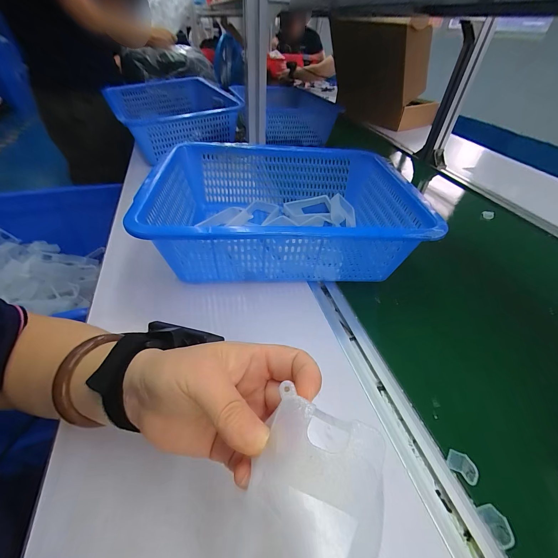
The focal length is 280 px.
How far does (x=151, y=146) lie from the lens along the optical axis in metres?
0.700

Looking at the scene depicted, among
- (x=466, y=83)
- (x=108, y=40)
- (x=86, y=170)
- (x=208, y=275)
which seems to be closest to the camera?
(x=208, y=275)

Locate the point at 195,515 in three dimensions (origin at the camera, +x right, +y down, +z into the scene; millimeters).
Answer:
(-66, 185, 216)

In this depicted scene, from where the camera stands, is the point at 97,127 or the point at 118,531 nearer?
the point at 118,531

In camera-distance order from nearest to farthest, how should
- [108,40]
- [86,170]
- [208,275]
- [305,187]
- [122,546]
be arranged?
[122,546], [208,275], [305,187], [108,40], [86,170]

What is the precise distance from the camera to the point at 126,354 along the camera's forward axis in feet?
0.670

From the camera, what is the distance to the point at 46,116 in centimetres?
108.3

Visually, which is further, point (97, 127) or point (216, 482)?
point (97, 127)

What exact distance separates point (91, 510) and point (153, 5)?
1878 mm

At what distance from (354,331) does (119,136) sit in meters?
1.150

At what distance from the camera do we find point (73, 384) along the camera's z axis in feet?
0.688

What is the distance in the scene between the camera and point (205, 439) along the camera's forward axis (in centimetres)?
17.8

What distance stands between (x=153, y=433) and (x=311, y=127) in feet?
3.280

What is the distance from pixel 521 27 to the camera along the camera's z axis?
1.829 metres

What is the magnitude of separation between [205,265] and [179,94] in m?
0.892

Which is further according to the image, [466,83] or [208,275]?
[466,83]

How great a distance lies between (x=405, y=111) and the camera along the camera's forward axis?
1.152 meters

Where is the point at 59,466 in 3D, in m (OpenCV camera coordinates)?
(-0.181, 0.155, 0.228)

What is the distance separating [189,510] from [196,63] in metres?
1.535

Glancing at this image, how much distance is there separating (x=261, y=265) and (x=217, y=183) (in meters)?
0.274

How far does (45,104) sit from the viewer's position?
105.8cm

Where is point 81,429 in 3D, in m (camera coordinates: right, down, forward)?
(-0.171, 0.131, 0.240)

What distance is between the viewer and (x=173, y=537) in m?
0.208
